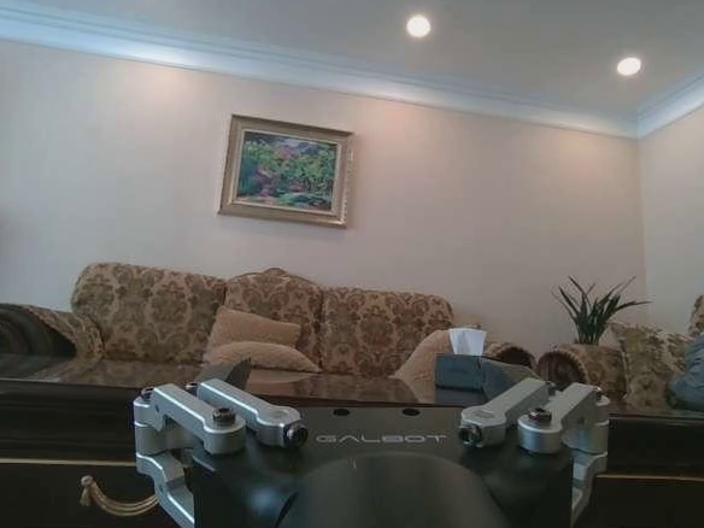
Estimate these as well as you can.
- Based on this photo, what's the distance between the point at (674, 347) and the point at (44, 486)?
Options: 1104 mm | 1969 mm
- 1969 mm
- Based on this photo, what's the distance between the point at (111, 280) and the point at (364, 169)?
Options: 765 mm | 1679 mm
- 1679 mm
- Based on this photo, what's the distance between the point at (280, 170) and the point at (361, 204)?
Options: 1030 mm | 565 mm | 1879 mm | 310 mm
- 565 mm
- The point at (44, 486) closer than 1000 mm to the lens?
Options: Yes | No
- Yes
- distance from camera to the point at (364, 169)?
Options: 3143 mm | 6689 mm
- 3143 mm
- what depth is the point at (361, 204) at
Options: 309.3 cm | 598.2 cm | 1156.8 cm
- 309.3 cm
